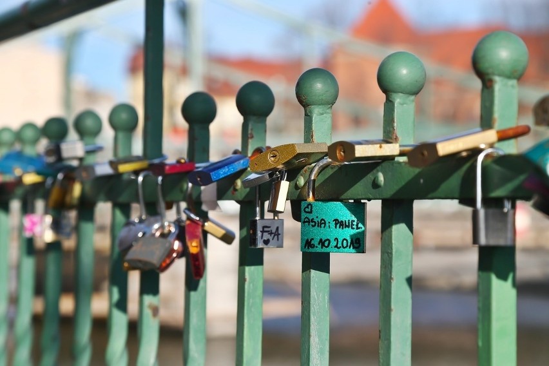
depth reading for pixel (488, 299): 72.2 cm.
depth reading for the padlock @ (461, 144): 69.9 cm.
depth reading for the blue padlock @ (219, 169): 88.9 cm.
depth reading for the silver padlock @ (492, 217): 69.2 cm.
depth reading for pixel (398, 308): 78.8 cm.
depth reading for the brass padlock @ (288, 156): 81.8 cm.
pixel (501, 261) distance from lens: 72.0 cm.
